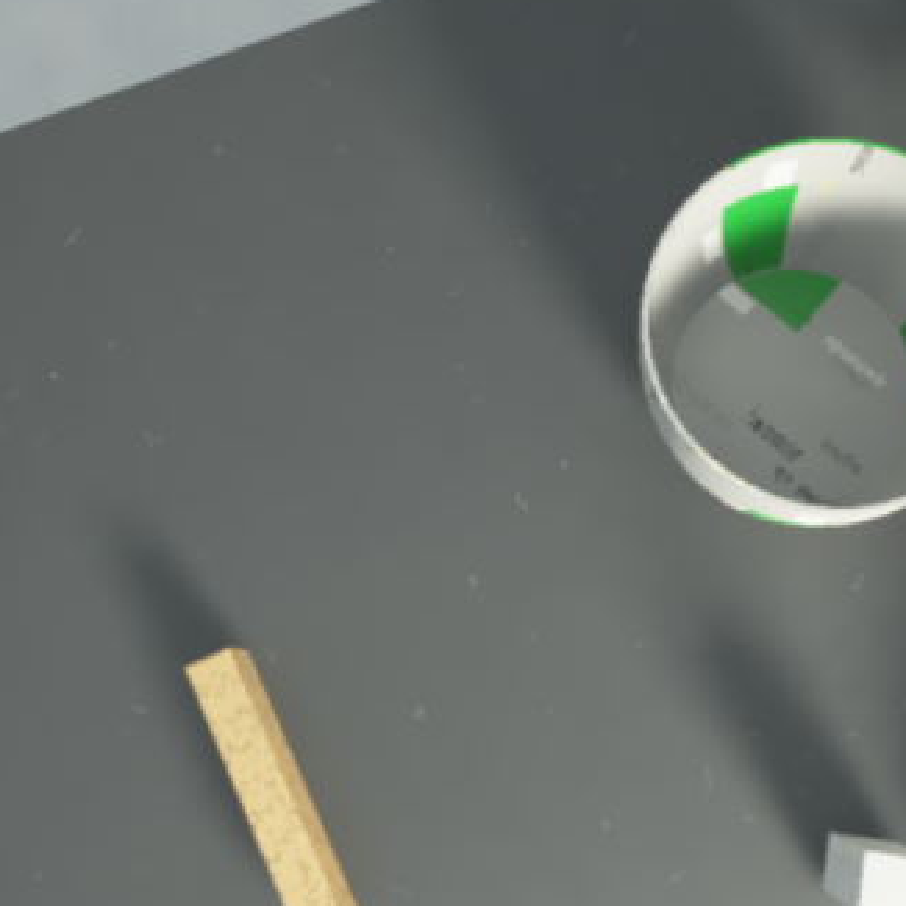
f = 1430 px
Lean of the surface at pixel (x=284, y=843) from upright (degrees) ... 90
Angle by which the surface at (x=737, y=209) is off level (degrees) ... 85
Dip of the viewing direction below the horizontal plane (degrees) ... 79
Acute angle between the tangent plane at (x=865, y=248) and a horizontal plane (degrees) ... 75
